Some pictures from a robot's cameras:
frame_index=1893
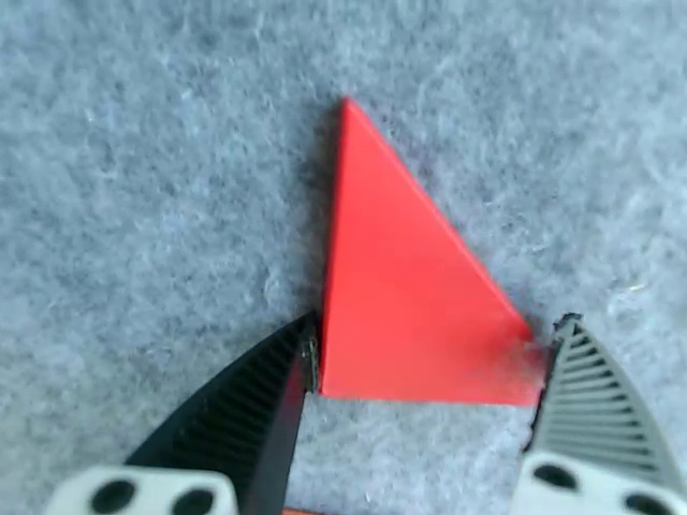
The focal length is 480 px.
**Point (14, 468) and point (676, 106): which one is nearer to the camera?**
point (676, 106)

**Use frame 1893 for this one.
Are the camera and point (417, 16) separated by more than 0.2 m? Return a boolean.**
false

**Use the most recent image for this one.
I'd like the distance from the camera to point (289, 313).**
around 0.111 m

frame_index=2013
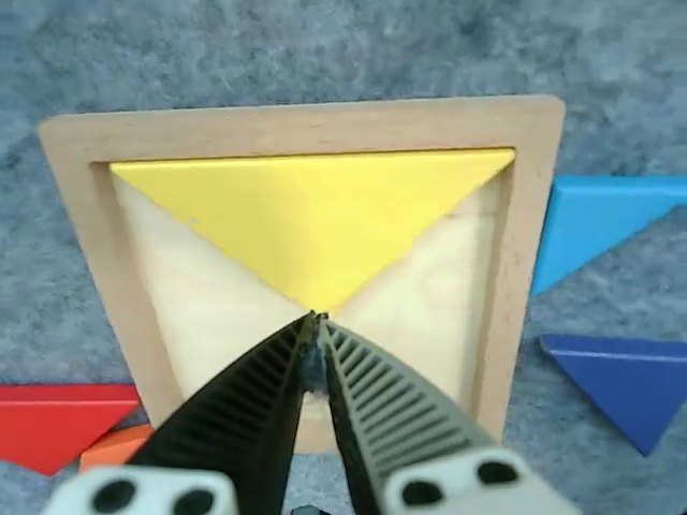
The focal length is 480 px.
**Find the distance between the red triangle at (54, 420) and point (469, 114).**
around 0.168 m

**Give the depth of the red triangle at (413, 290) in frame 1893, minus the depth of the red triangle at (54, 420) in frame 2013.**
-0.062 m

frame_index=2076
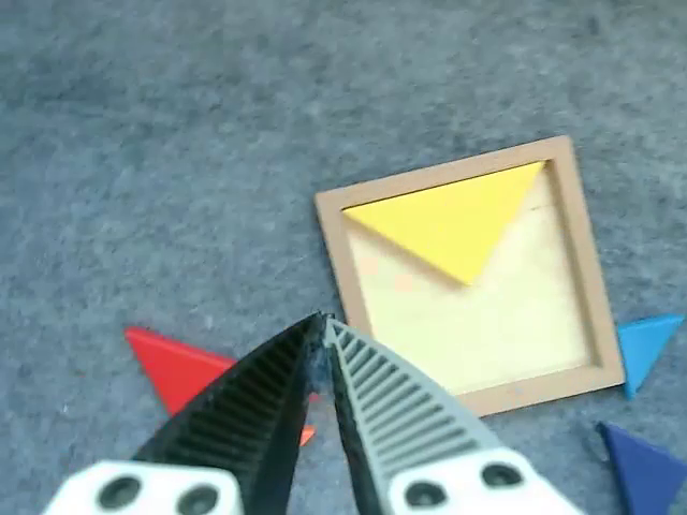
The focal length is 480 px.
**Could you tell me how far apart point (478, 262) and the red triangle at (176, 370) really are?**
around 0.147 m

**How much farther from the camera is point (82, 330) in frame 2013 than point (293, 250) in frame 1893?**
0.053 m

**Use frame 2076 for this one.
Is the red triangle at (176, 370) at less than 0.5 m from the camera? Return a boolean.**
true

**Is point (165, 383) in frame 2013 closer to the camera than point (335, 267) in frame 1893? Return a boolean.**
false

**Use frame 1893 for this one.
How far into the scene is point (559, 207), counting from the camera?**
around 0.103 m

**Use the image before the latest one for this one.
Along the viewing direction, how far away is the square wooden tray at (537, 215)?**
around 0.119 m

